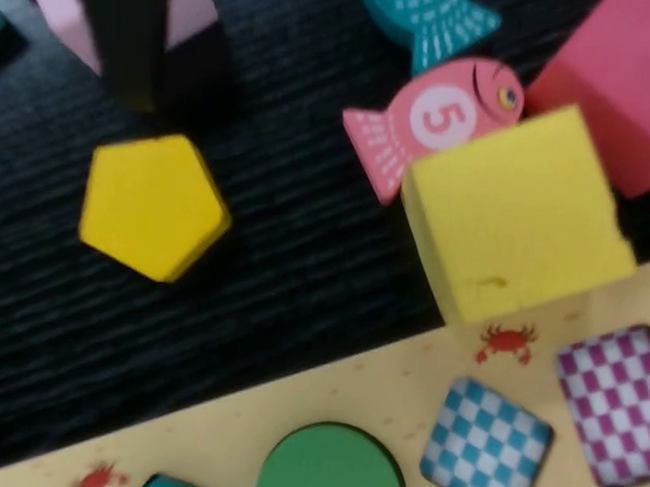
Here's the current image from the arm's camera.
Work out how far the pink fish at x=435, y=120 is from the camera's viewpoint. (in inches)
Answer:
about 6.9 inches
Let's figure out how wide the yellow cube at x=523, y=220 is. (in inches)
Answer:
about 1.6 inches
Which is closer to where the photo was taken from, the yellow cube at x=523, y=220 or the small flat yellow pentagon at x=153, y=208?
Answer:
the yellow cube
